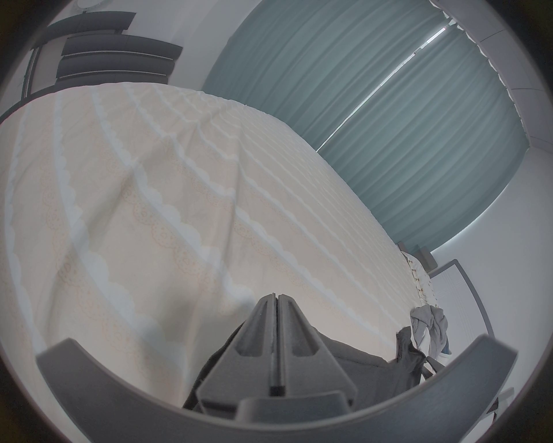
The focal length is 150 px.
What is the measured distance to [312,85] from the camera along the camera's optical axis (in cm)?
107.7

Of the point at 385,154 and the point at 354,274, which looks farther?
the point at 385,154

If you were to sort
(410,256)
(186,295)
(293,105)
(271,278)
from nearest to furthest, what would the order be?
(186,295), (271,278), (410,256), (293,105)

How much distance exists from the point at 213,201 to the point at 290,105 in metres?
1.578

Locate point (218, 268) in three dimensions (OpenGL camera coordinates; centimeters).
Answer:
(-5.0, -4.0, -12.1)

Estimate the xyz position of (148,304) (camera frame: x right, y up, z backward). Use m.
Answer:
(-0.089, -0.058, -0.075)

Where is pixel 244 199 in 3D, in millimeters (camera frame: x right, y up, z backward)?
(-44, 31, -202)

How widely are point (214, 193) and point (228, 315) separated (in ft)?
0.444

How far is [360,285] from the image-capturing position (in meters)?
0.268

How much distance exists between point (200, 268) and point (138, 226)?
6.4 centimetres

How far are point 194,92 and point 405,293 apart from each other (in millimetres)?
1083

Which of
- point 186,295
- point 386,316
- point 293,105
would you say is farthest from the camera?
point 293,105

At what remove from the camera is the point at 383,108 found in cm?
92.8

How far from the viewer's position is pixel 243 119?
430mm

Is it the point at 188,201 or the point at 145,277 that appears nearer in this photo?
the point at 145,277

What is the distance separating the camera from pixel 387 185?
1.213 meters

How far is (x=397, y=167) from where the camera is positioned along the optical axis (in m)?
1.106

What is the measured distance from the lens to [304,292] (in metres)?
0.173

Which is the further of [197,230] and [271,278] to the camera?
[271,278]

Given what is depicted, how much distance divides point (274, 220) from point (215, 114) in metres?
0.334

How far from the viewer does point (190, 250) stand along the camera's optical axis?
0.387 ft

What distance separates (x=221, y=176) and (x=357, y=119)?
145.8 cm

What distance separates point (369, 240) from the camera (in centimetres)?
49.8
